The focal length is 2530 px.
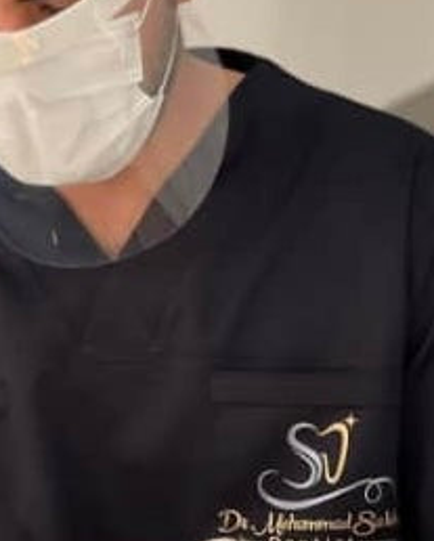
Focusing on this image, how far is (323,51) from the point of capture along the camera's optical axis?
295 cm

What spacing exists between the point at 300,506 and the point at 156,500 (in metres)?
0.09

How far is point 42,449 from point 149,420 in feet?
0.22

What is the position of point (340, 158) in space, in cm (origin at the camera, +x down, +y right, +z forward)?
(-7, 8, 159)

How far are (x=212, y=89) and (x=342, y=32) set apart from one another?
1.36 m

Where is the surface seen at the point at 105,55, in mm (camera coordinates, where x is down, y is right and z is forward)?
(-126, -65, 1481)

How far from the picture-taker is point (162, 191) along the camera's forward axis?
5.16ft

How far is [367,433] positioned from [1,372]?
0.75 ft

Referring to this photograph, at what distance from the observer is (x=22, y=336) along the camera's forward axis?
1555mm

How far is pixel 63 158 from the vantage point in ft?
4.95

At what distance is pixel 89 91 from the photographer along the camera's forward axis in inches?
58.4

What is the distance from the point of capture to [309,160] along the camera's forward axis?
159cm

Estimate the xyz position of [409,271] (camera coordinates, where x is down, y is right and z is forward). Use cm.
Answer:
(0, 12, 156)

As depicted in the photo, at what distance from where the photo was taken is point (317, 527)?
155 centimetres

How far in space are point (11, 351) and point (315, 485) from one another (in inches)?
8.0

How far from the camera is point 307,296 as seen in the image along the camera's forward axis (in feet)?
5.13

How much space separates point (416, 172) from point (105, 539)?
298 mm

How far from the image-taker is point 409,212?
1.57m
